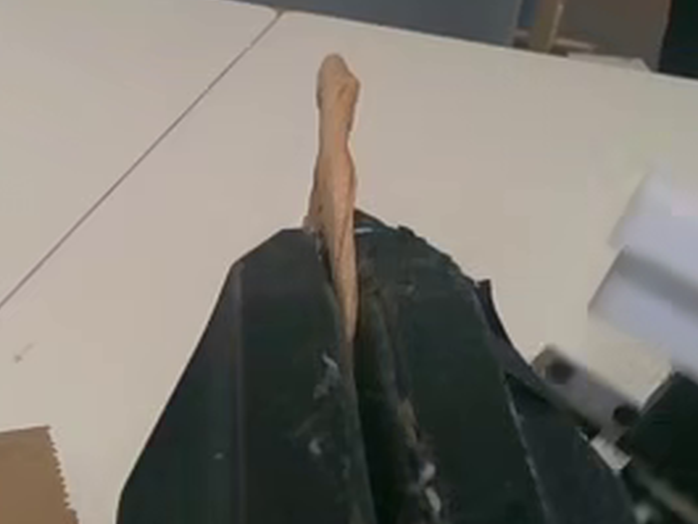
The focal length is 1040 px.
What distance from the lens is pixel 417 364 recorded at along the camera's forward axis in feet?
0.23

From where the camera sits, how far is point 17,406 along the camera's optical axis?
35.3cm

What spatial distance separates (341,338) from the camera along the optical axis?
71 millimetres

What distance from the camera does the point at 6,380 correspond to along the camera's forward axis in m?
0.36

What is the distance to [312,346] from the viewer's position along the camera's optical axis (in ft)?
0.23

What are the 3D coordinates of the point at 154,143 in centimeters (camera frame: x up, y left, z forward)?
(5.9, 9.9, 51.7)

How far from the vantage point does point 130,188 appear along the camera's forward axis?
0.48m

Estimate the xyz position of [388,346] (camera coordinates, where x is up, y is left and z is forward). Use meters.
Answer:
(-0.006, -0.002, 0.071)

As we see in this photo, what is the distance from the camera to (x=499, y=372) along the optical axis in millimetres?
71

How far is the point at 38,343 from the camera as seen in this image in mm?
381

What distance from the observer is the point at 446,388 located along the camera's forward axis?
68 mm
